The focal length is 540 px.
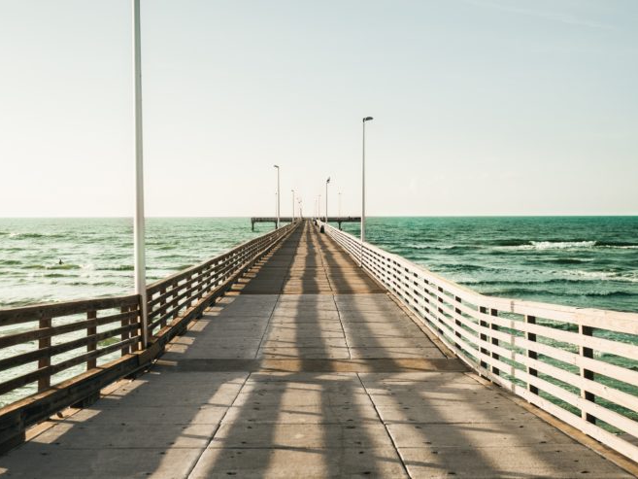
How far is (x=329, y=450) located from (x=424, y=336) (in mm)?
6475

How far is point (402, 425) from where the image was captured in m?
5.78

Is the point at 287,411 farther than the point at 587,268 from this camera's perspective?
No

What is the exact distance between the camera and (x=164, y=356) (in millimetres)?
9531

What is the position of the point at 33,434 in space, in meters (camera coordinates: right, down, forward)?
(-2.89, 1.98, 5.44)

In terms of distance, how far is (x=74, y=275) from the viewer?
161ft

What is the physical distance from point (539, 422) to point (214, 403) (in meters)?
3.74

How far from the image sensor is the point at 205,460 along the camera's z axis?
15.6 feet

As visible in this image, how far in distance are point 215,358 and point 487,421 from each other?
507cm

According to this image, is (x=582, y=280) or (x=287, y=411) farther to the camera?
(x=582, y=280)

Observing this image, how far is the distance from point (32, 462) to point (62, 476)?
1.71 ft

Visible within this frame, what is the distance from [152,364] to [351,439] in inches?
187

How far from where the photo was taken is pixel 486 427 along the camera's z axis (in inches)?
223

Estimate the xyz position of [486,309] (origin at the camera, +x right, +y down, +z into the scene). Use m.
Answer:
(2.53, 1.05, 8.23)

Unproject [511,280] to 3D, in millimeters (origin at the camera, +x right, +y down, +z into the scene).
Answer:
(15102, 3214, 43009)

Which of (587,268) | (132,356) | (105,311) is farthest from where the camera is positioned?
(587,268)

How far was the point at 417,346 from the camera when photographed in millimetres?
10267

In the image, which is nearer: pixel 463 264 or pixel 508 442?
pixel 508 442

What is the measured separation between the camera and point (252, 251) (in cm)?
2949

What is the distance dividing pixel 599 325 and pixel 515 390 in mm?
2172

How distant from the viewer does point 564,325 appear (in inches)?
867

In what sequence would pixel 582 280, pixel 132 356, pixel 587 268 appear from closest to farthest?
pixel 132 356
pixel 582 280
pixel 587 268

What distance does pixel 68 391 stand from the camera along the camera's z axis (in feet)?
20.3
